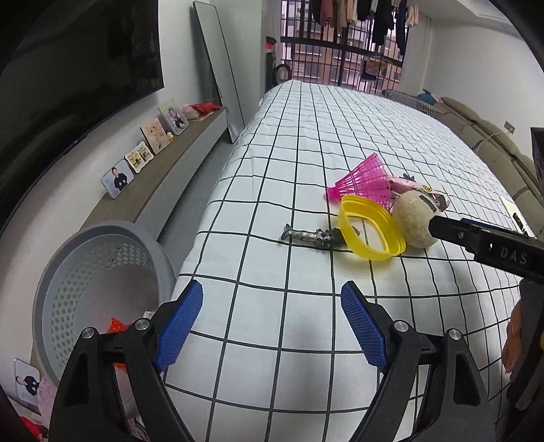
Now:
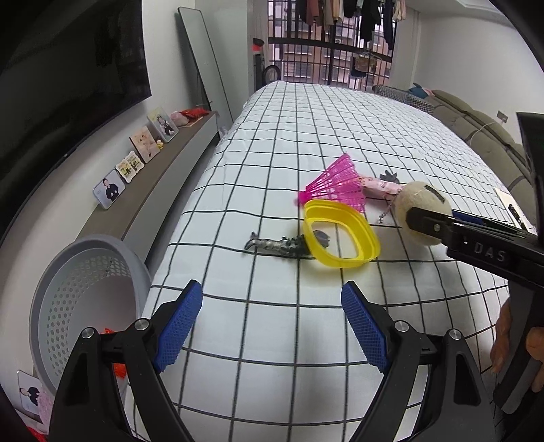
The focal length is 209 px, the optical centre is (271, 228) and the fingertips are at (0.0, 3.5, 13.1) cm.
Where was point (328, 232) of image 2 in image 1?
[357, 226]
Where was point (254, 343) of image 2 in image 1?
[292, 332]
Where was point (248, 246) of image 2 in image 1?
[284, 236]
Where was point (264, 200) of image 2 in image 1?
[294, 193]
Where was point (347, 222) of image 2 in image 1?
[375, 218]
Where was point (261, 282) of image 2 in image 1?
[298, 272]
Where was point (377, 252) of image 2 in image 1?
[402, 247]
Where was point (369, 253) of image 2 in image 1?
[395, 248]
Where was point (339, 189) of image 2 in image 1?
[368, 186]
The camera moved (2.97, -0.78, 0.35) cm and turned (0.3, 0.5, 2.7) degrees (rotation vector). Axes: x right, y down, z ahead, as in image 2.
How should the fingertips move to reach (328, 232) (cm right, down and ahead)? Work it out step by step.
Same point in image 1: (357, 226)
Lens distortion: too large to triangulate
Depth ≈ 19.9 cm
Right of the camera ≈ 5.6 cm
Down from the camera ≈ 0.3 cm
Offset = (right, down, depth) - fingertips = (5.6, 0.3, 19.9) - (0.0, 3.5, 13.1) = (5.6, -3.2, 6.8) cm
Between the fingers? no
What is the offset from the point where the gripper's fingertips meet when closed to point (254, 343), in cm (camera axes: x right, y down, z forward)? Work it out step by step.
Same point in image 1: (292, 332)
Lens distortion: too large to triangulate
Depth ≈ 13.0 cm
Right of the camera ≈ -1.2 cm
Down from the camera ≈ 8.1 cm
Offset = (right, down, depth) - fingertips = (-1.2, 8.1, 13.0) - (0.0, 3.5, 13.1) = (-1.2, 4.6, -0.1) cm
Between the fingers? no
